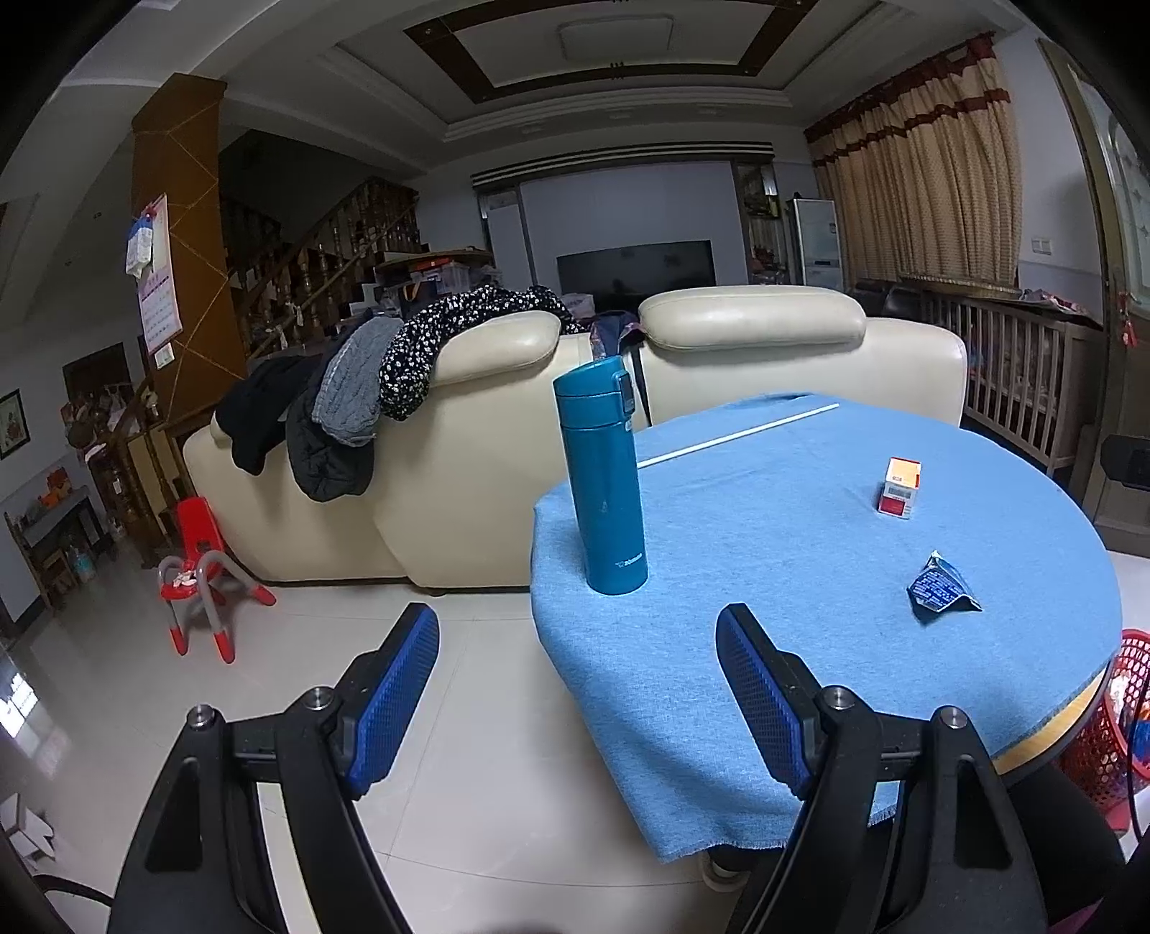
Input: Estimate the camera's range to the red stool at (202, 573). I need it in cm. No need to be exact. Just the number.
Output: 116
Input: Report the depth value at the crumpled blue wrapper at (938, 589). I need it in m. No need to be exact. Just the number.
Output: 0.30
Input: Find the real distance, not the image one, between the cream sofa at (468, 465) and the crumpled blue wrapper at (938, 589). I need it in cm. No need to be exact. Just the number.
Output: 98
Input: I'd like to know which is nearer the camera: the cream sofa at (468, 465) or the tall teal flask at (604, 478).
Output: tall teal flask
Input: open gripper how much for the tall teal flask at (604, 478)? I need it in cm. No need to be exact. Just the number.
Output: 6
